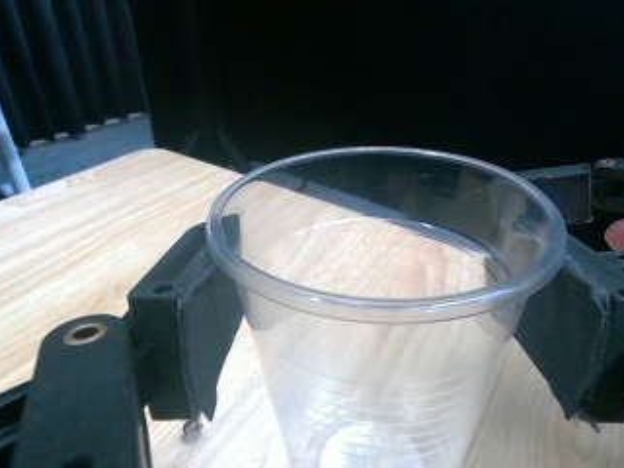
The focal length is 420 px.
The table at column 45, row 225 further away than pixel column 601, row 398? yes
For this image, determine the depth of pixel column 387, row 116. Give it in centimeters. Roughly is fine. 110 cm
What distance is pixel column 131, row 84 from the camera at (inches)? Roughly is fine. 88 in
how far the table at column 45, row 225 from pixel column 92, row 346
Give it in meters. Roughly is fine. 0.35 m
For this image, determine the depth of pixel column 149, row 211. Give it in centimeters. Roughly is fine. 38 cm
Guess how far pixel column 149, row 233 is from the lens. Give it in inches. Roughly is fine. 14 in
